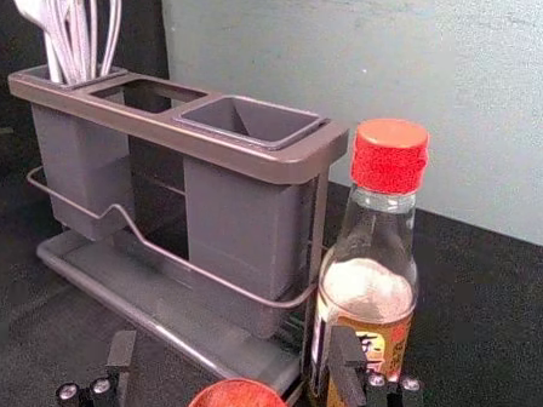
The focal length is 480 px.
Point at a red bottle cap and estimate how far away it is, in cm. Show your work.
Position in the image: (389, 148)
Edge pixels: (354, 151), (426, 160)
Size in the image = √((426 − 354)² + (160 − 151)²) = 73 px
Real size ≈ 2.9 cm
Distance from the camera = focal length × real size ÷ size in the image = 480 × 2.9 ÷ 73 = 19.1 cm
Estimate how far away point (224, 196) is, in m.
0.242
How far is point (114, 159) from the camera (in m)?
0.340
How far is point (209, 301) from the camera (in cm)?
28.9
